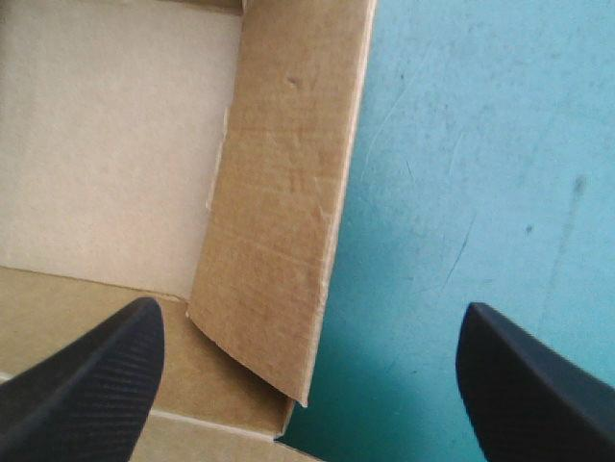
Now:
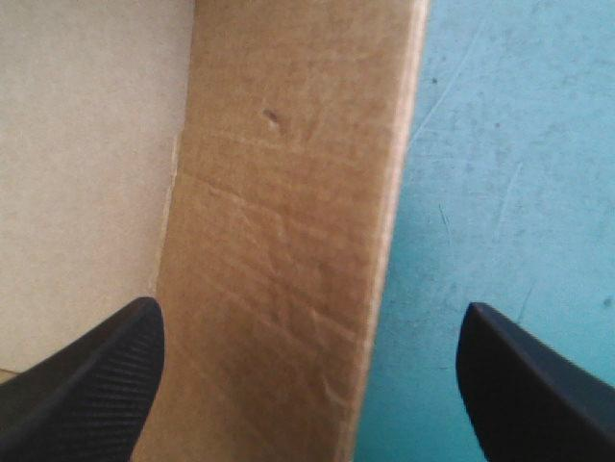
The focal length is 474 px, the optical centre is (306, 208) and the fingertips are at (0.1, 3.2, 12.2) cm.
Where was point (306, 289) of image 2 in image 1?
[311, 167]
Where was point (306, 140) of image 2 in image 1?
[311, 88]
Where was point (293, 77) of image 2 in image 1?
[305, 56]
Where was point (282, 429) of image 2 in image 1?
[296, 244]
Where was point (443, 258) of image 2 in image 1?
[410, 199]
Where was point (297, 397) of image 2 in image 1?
[304, 224]
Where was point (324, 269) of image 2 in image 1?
[321, 153]
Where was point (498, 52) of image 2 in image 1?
[446, 57]
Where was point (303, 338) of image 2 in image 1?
[309, 193]
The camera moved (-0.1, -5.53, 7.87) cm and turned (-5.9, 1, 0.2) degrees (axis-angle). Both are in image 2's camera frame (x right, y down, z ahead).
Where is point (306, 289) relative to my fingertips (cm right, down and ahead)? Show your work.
Same point in image 1: (311, 167)
Lens distortion: small
Corrected for the turn = (311, 167) rotated by (5.9, -1, -0.2) degrees = (303, 117)
Shift in y = 117 - 289 = -172 px
Pixels from centre = 117 - 208 = -91 px
Depth = (focal length * move down - pixels from centre * move ahead) / shift = (474 * (-5.53) - (-91) * 7.87) / (-172) = (-2621.22 - (-716.17)) / (-172) = -1905.05 / (-172) = 11.1 cm
Right of the camera = (x - centre x) * depth / focal length = (306 - 306) * 11.1 / 474 = 0.0 cm
Down from the camera = (y - centre y) * depth / focal length = (289 - 208) * 11.1 / 474 = 1.9 cm
From the fingertips = (right, down, depth) - fingertips = (0.0, 1.9, 11.1) - (0.1, 3.2, 12.2) = (-0.1, -1.3, -1.1) cm
If I closed now, would that point be between the fingertips? maybe
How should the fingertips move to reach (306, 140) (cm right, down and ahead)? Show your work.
Same point in image 1: (311, 88)
Lens distortion: small
Corrected for the turn = (311, 88) rotated by (5.9, -1, -0.2) degrees = (302, 34)
Shift in y = 34 - 140 = -106 px
Pixels from centre = 34 - 208 = -174 px
Depth = (focal length * move down - pixels from centre * move ahead) / shift = (474 * (-5.53) - (-174) * 7.87) / (-106) = (-2621.22 - (-1369.38)) / (-106) = -1251.84 / (-106) = 11.8 cm
Right of the camera = (x - centre x) * depth / focal length = (306 - 306) * 11.8 / 474 = 0.0 cm
Down from the camera = (y - centre y) * depth / focal length = (140 - 208) * 11.8 / 474 = -1.7 cm
From the fingertips = (right, down, depth) - fingertips = (0.0, -1.7, 11.8) - (0.1, 3.2, 12.2) = (-0.1, -4.9, -0.4) cm
If I closed now, would that point be between the fingertips? no
